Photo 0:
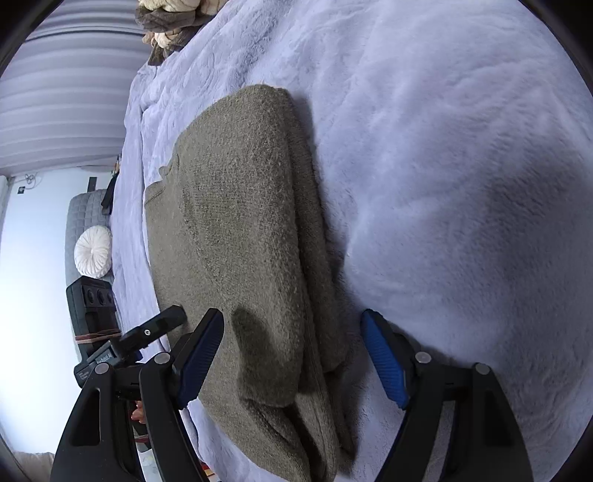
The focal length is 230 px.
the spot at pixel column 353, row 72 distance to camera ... 7 cm
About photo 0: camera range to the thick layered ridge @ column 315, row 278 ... 9 cm
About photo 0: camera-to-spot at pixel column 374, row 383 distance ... 8 cm
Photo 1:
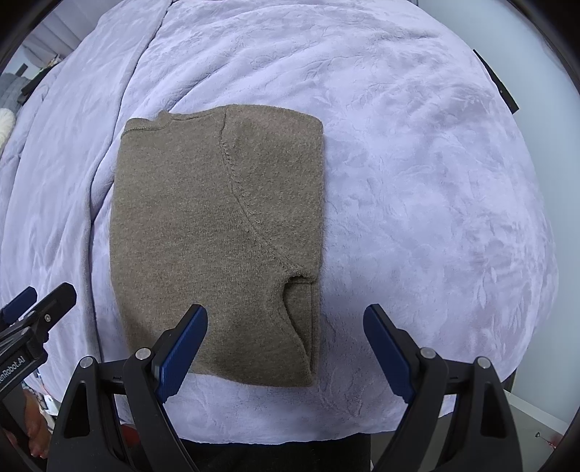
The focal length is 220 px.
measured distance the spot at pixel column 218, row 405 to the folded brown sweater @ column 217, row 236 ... 15 cm
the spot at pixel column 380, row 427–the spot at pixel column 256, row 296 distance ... 17 cm
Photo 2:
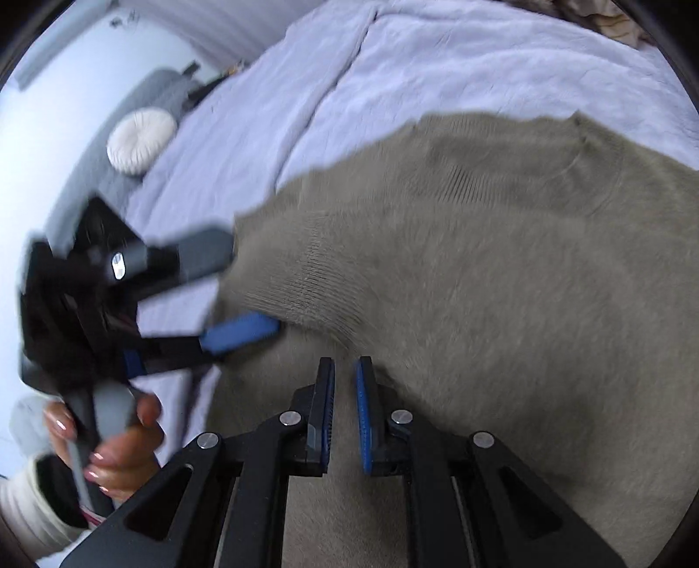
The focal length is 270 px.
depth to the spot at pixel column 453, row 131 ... 14 cm
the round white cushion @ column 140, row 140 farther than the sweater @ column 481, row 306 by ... 65 cm
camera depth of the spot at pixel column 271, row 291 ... 18 cm
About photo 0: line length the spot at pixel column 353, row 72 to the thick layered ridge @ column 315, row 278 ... 9 cm
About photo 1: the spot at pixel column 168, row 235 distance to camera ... 18 cm
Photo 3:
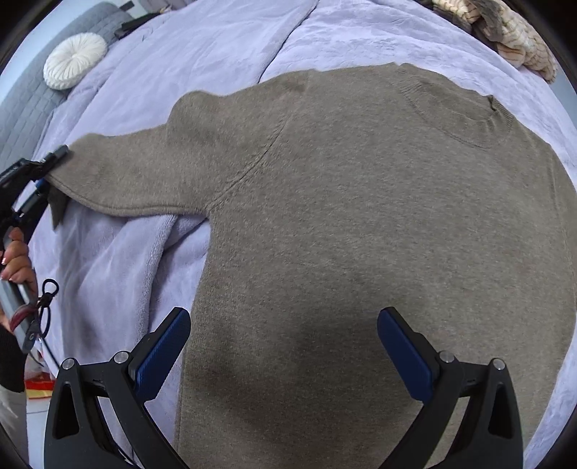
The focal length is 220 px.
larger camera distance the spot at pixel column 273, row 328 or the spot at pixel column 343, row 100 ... The spot at pixel column 343, row 100
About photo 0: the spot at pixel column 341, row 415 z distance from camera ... 9 cm
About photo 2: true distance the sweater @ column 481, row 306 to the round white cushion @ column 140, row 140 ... 134 cm
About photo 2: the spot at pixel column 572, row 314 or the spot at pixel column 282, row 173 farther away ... The spot at pixel column 282, row 173
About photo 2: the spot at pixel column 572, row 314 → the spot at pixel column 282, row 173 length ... 28 cm
